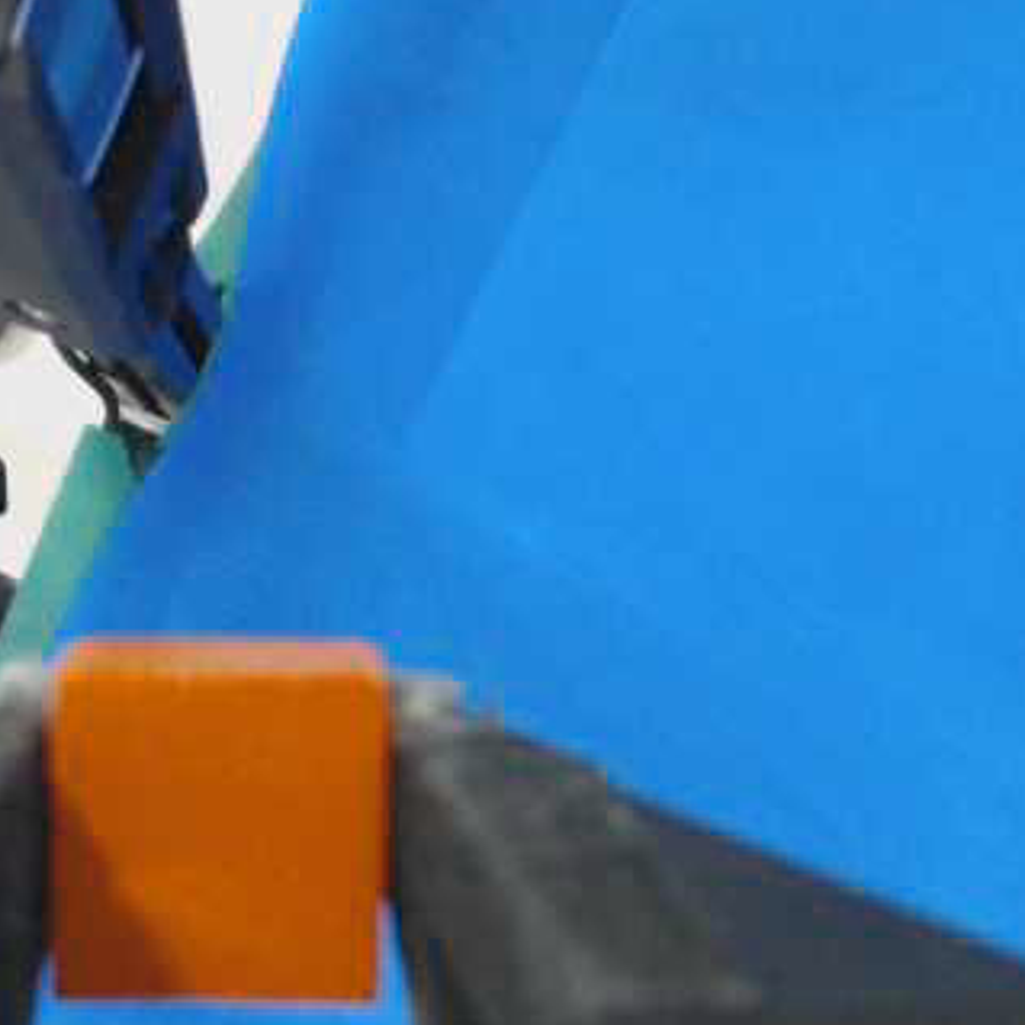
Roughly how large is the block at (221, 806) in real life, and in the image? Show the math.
Real size: about 2.5 cm
Edge pixels: (221, 641), (221, 1000)
Size in the image = 1000 - 641 = 359 px
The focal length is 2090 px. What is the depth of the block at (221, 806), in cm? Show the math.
Distance = focal length * real size / size in the image = 2090 * 2.5 / 359 = 14.6 cm
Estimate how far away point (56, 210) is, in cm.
25.6
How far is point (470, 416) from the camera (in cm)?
43.2
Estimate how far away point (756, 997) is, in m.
0.090
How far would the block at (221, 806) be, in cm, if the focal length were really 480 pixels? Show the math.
Distance = focal length * real size / size in the image = 480 * 2.5 / 359 = 3.3 cm
